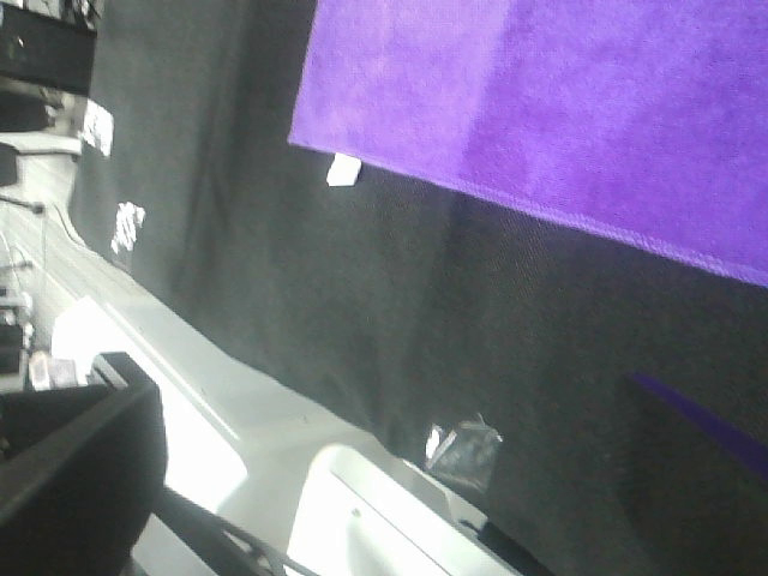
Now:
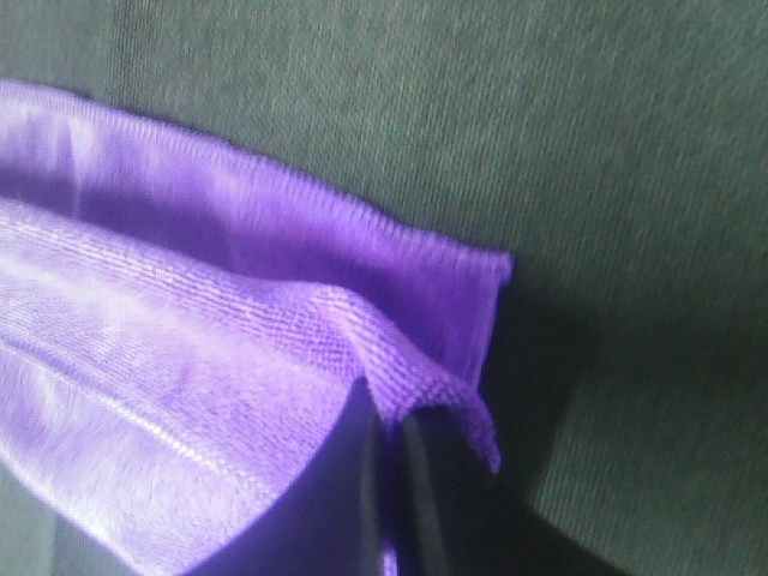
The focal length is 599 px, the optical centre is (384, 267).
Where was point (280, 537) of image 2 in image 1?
on the gripper
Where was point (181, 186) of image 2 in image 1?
out of view
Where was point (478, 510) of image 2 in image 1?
on the gripper
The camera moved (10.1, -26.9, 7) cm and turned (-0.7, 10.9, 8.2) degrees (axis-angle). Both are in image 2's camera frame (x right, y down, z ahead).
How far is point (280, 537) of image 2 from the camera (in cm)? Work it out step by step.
Same point in image 1: it moves with the camera, so can't triangulate
Estimated depth ≈ 6.7 cm
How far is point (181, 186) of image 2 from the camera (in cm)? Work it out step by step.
Same point in image 1: out of view, so can't triangulate
Estimated depth ≈ 18.9 cm
